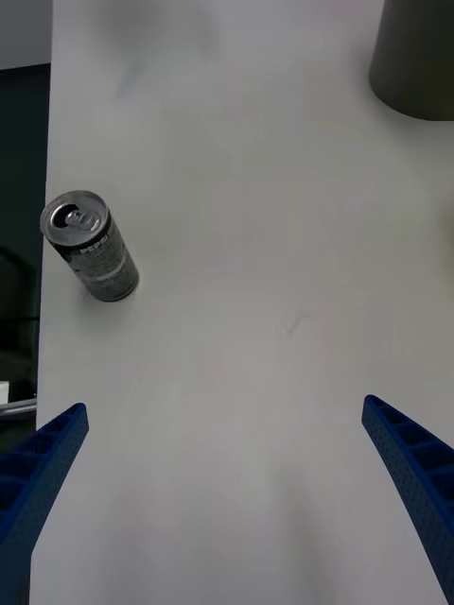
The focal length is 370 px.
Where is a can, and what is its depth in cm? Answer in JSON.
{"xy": [82, 230], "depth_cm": 27.3}
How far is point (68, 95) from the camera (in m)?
0.479
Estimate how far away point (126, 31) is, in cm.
53.9
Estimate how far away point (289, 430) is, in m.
0.304
